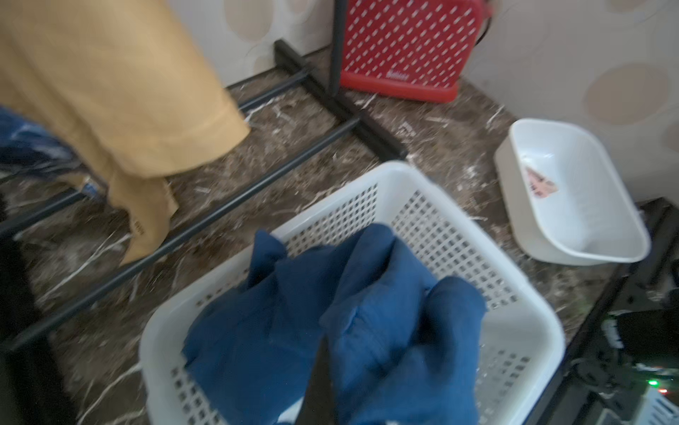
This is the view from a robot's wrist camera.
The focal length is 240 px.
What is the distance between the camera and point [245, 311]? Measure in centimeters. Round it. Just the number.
21
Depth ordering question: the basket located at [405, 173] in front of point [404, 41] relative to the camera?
Yep
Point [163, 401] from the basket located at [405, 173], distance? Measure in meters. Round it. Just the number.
0.33
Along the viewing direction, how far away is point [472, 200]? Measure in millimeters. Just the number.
430
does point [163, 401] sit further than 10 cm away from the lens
Yep
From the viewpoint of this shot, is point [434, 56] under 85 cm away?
Yep
